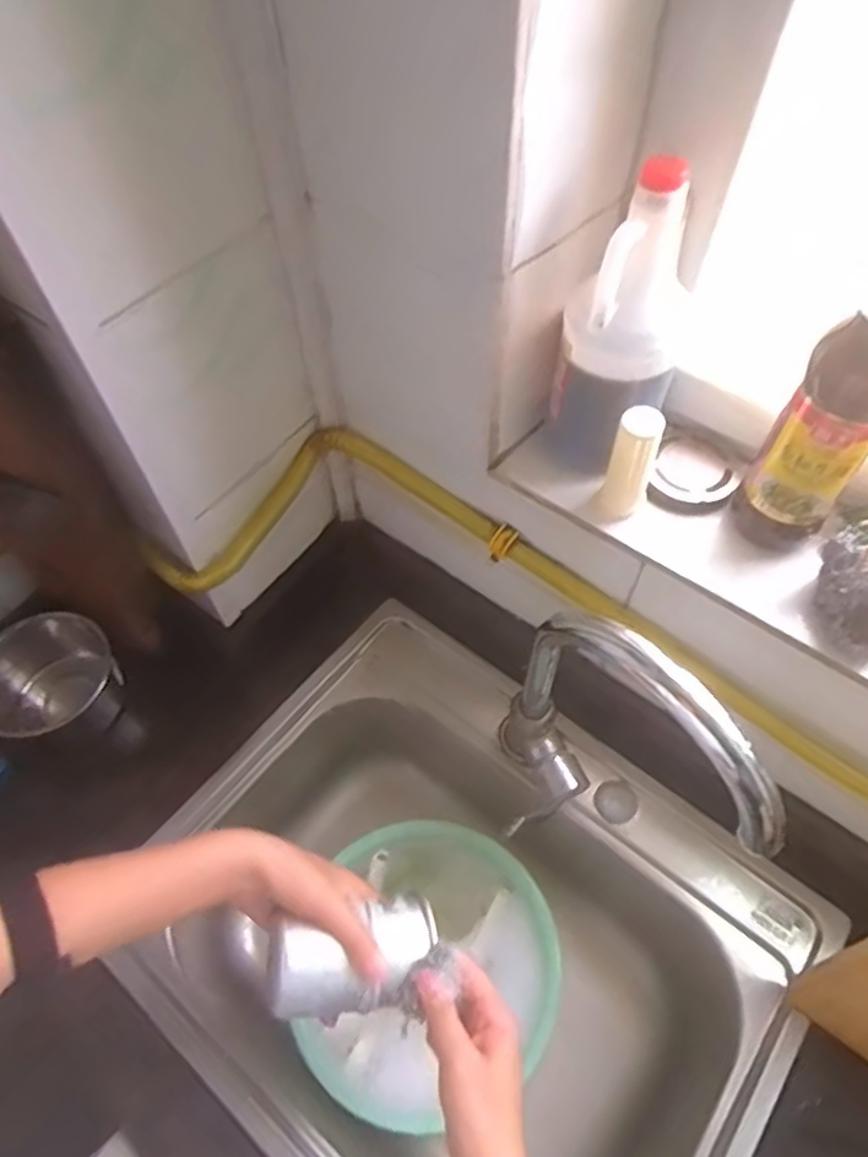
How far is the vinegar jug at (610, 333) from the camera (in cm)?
50.5
